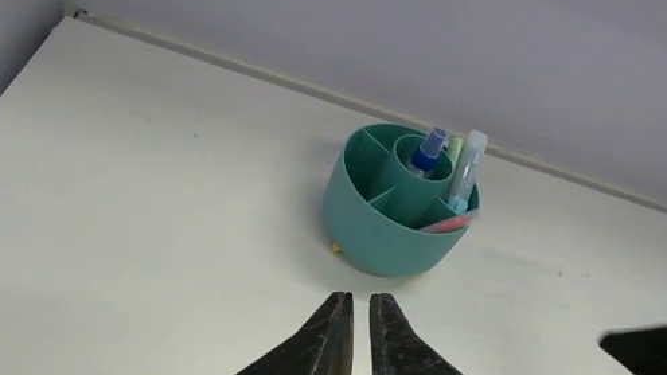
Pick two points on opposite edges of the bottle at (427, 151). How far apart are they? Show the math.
Physical span ≈ 5.0 cm
Edges: (417, 174), (439, 129)
Span in the image = sqrt((439 - 417)^2 + (174 - 129)^2) = 50 px
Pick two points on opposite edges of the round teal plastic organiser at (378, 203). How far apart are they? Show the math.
Physical span ≈ 15.9 cm
Edges: (372, 125), (407, 275)
Span in the image = sqrt((407 - 372)^2 + (275 - 125)^2) = 154 px
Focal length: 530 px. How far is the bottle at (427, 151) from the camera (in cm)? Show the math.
Distance from the camera = focal length * physical span / span in the image = 530 * 5.0 / 50 = 53.0 cm
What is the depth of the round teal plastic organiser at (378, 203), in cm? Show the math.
Distance from the camera = focal length * physical span / span in the image = 530 * 15.9 / 154 = 54.7 cm
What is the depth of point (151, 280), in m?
0.453
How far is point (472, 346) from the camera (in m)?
0.542
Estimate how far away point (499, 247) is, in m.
0.651
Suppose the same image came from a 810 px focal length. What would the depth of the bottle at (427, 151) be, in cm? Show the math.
Distance from the camera = focal length * physical span / span in the image = 810 * 5.0 / 50 = 81.0 cm
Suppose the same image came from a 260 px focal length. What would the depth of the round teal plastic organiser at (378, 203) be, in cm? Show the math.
Distance from the camera = focal length * physical span / span in the image = 260 * 15.9 / 154 = 26.8 cm
